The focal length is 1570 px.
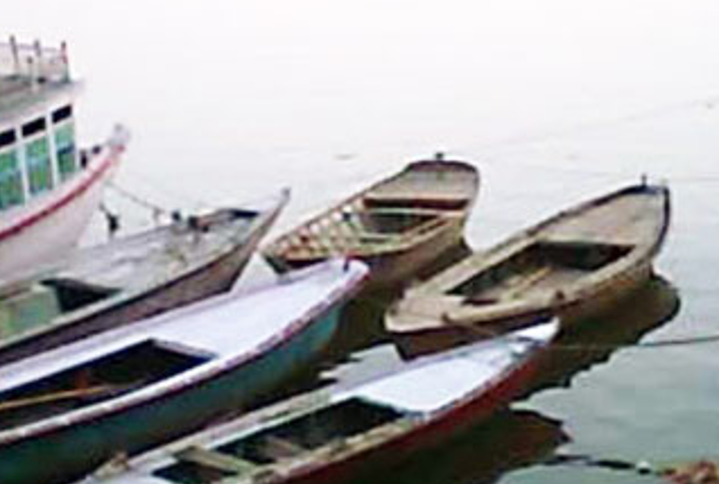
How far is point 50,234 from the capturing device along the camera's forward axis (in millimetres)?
16361

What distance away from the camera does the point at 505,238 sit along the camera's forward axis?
16329 millimetres

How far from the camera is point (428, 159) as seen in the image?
18.7 meters

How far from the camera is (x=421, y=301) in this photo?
14011 millimetres

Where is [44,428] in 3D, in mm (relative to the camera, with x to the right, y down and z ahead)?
(-2256, 1329, 11536)

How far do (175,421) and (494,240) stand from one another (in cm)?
524

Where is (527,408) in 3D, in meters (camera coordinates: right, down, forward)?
(1.37, 1.35, 12.83)

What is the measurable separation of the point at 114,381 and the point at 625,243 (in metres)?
5.07

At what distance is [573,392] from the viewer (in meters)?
13.0

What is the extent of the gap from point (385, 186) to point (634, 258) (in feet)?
13.1

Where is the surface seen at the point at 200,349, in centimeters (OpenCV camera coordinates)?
(-129, 86, 1292)

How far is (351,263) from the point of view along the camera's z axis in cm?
1423

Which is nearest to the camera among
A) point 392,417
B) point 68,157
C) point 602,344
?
point 392,417

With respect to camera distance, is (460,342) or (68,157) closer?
(460,342)

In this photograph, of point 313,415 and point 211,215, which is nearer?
point 313,415

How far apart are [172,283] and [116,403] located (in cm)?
281

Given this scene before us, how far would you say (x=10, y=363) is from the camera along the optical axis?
1318 centimetres

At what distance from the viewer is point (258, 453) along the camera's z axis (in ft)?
37.9

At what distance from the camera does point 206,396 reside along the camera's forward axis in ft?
40.5

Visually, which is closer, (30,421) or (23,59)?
(30,421)

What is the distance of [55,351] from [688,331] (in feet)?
17.8

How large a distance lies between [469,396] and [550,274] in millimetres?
3608

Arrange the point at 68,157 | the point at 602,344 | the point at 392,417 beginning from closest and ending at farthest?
the point at 392,417 < the point at 602,344 < the point at 68,157
